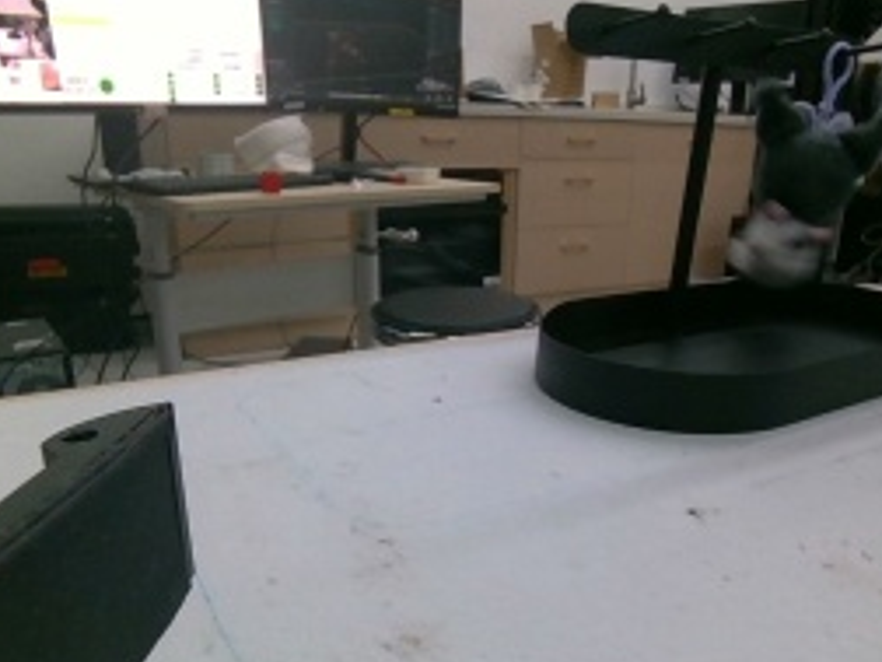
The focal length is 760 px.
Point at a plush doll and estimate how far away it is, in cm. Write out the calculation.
Position in the image: (820, 148)
Endpoints: (797, 286), (827, 110)
Apparent size = √((827 - 797)² + (286 - 110)²) = 179 px
Physical size ≈ 11.5 cm
Distance = focal length · physical size / apparent size = 760 · 11.5 / 179 = 48.8 cm
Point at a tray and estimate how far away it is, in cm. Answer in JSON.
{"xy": [614, 369], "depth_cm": 36.1}
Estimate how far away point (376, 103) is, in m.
1.946
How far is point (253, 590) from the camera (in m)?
0.234
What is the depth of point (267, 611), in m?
0.224
